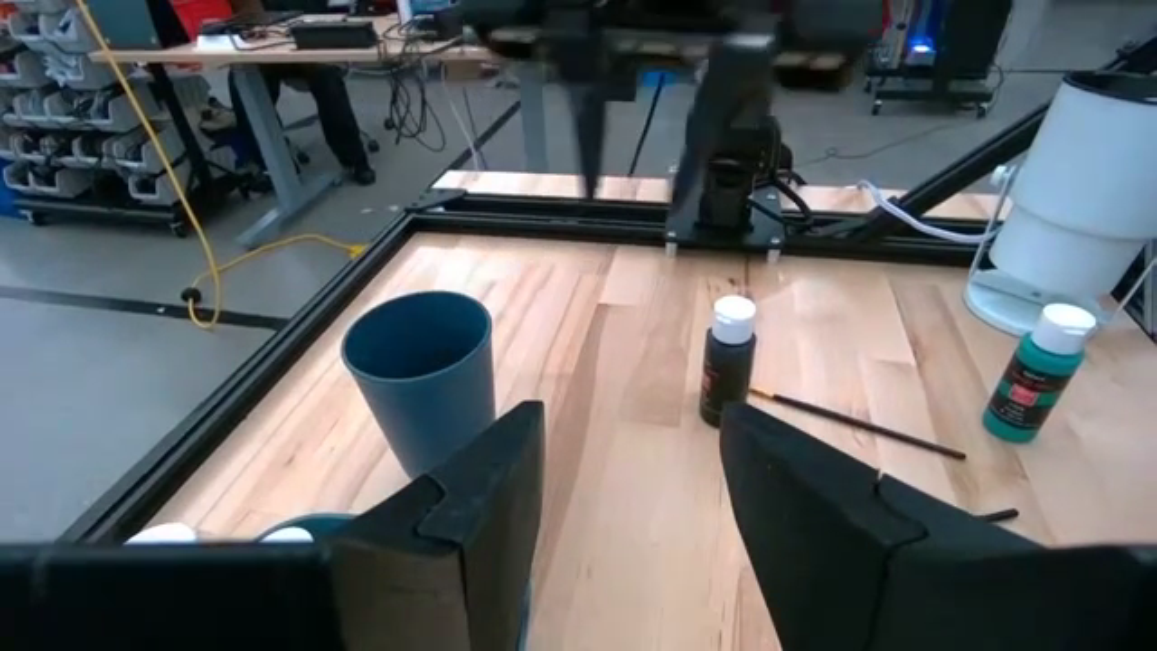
**Question:** Can you measure the teal paint bottle at <1045, 360> to the dark paint bottle at <729, 355>?
A: 12.7 inches B: 7.8 inches
**Answer:** B: 7.8 inches

**Question:** So how far away from us is the teal paint bottle at <1045, 360> in this picture?
A: 14.5 inches B: 29.1 inches C: 7.2 inches
**Answer:** A: 14.5 inches

**Question:** What is the length of the teal paint bottle at <1045, 360> at its widest or tallest, whichever is longer?
A: 1.8 inches B: 8.4 inches C: 3.9 inches
**Answer:** C: 3.9 inches

**Question:** camera to the dark paint bottle at <729, 355> distance pls
A: 43.4 inches B: 25.8 inches C: 15.4 inches
**Answer:** C: 15.4 inches

